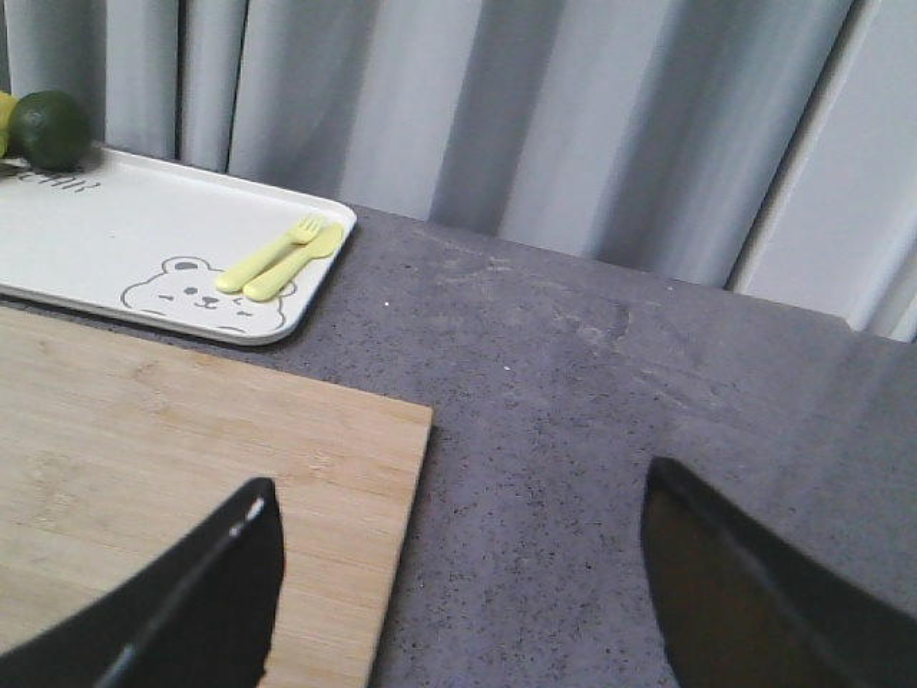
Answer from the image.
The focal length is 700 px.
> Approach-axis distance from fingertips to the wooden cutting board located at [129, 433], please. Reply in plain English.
Projected onto the approach axis, the distance from the fingertips to the wooden cutting board comes to 23.1 centimetres.
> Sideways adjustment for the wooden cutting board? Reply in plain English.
The side offset from the fingertips to the wooden cutting board works out to 17.5 centimetres left.
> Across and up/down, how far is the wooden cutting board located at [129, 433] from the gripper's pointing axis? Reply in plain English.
To line the gripper up with the wooden cutting board located at [129, 433] in its own frame, it should move 17.5 centimetres left and 11.2 centimetres down.
